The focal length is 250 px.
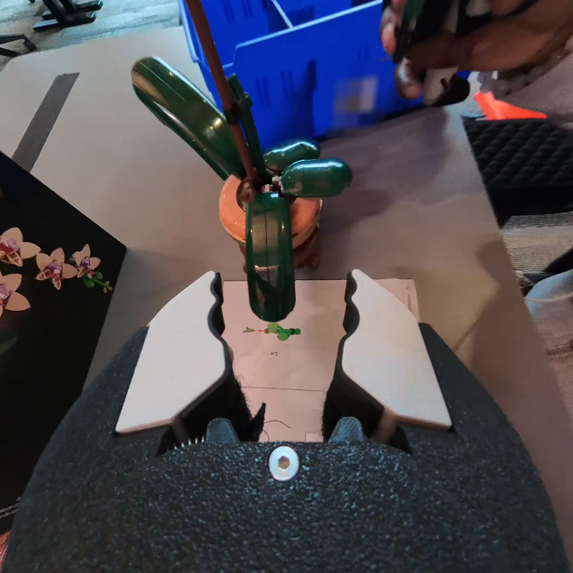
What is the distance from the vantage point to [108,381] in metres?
0.070

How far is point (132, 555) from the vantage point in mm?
39

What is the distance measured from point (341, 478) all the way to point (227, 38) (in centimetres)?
46.8

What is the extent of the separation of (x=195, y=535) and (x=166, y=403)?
0.031 metres

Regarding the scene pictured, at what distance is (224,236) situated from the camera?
0.270 m

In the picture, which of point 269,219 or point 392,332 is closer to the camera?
point 392,332

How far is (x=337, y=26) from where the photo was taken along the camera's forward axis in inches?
7.86

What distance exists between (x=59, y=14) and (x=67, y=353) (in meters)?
3.333

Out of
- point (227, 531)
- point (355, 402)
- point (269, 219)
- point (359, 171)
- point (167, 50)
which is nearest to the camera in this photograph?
point (227, 531)

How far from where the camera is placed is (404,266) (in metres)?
0.231

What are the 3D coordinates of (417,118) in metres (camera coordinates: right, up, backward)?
(0.153, 0.197, -0.298)

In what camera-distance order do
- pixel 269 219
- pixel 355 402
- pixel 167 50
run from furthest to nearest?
1. pixel 167 50
2. pixel 269 219
3. pixel 355 402

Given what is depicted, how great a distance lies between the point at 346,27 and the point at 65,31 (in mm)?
3293

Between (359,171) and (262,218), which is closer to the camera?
(262,218)

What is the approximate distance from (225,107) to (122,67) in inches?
18.95

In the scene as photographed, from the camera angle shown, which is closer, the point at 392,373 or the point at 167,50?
the point at 392,373

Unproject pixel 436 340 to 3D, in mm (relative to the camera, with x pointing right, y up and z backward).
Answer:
(49, -18, -83)

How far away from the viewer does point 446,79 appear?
7.08 inches

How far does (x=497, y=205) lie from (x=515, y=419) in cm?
25.2

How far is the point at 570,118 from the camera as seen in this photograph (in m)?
0.178

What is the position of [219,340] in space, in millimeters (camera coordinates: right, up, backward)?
(-22, -18, -83)

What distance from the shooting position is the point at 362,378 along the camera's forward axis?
0.070 m

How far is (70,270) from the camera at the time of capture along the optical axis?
212 mm
